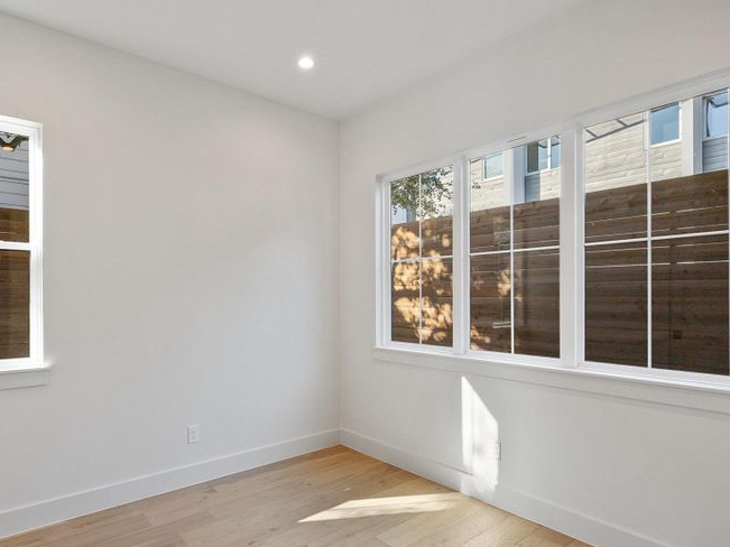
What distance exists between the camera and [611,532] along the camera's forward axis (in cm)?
249

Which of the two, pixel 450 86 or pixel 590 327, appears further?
pixel 450 86

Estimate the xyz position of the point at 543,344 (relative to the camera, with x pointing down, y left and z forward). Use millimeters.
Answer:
(450, -1084, 2936)

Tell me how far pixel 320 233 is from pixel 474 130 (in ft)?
5.06

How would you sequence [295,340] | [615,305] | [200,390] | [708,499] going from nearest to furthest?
[708,499] < [615,305] < [200,390] < [295,340]

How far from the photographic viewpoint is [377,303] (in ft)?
12.8

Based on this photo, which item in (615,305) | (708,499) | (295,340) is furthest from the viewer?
(295,340)

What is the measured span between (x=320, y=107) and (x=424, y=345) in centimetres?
219

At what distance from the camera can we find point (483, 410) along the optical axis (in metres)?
3.08

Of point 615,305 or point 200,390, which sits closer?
point 615,305

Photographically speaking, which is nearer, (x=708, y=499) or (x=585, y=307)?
(x=708, y=499)

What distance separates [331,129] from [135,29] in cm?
188

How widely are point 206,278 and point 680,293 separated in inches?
113

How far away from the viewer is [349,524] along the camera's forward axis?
8.66 feet

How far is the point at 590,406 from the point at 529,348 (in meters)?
0.49

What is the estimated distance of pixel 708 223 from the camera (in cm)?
243

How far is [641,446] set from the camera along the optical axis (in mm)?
2439

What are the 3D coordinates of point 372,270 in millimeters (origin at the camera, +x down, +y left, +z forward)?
(-16, -46, 3926)

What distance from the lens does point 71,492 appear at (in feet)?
8.27

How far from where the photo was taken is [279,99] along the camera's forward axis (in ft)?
12.2

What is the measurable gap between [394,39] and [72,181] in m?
2.20

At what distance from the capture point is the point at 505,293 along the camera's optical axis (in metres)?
3.15

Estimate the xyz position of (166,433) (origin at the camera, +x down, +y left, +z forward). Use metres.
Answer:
(1.12, 1.40, 2.97)
